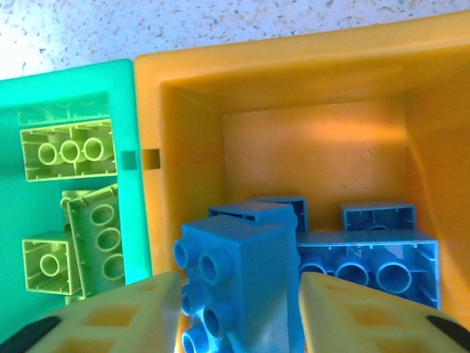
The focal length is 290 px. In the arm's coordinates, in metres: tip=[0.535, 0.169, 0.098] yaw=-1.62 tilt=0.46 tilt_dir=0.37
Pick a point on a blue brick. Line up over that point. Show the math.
Blue brick: at (242, 257)
Going straight down, the gripper lands at: (240, 286)
Offset right in the picture ≈ 0.004 m
Offset up in the picture ≈ 0.014 m
Picture right, in the arm's axes = (cos(yaw), sin(yaw)) = (cos(-1.62), sin(-1.62)) = (-0.049, -0.999)
Picture up, in the arm's axes = (-sin(yaw), cos(yaw)) = (0.999, -0.049)
Move = offset right × picture right + offset up × picture up = 0.004 × (-0.049, -0.999) + 0.014 × (0.999, -0.049) = (0.014, -0.005) m
New position = tip + move = (0.535, 0.169) + (0.014, -0.005) = (0.549, 0.164) m
Length of the move = √(0.014² + (-0.005)²) = 0.015 m
Lined up before moving (within 0.02 m)? 0.015 < 0.02, so yes
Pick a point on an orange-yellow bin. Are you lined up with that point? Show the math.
Orange-yellow bin: at (294, 51)
Going straight down, the gripper lands at: (240, 286)
Offset right in the picture ≈ 0.017 m
Offset up in the picture ≈ 0.072 m
Picture right, in the arm's axes = (cos(yaw), sin(yaw)) = (cos(-1.62), sin(-1.62)) = (-0.049, -0.999)
Picture up, in the arm's axes = (-sin(yaw), cos(yaw)) = (0.999, -0.049)
Move = offset right × picture right + offset up × picture up = 0.017 × (-0.049, -0.999) + 0.072 × (0.999, -0.049) = (0.071, -0.021) m
New position = tip + move = (0.535, 0.169) + (0.071, -0.021) = (0.606, 0.148) m
Length of the move = √(0.071² + (-0.021)²) = 0.074 m
Lined up (within 0.02 m)? 0.074 ≥ 0.02, so no
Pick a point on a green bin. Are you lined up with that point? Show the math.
Green bin: at (133, 96)
Going straight down, the gripper lands at: (240, 286)
Offset right in the picture ≈ -0.036 m
Offset up in the picture ≈ 0.063 m
Picture right, in the arm's axes = (cos(yaw), sin(yaw)) = (cos(-1.62), sin(-1.62)) = (-0.049, -0.999)
Picture up, in the arm's axes = (-sin(yaw), cos(yaw)) = (0.999, -0.049)
Move = offset right × picture right + offset up × picture up = -0.036 × (-0.049, -0.999) + 0.063 × (0.999, -0.049) = (0.065, 0.033) m
New position = tip + move = (0.535, 0.169) + (0.065, 0.033) = (0.600, 0.202) m
Length of the move = √(0.065² + 0.033²) = 0.073 m
Lined up (within 0.02 m)? 0.073 ≥ 0.02, so no
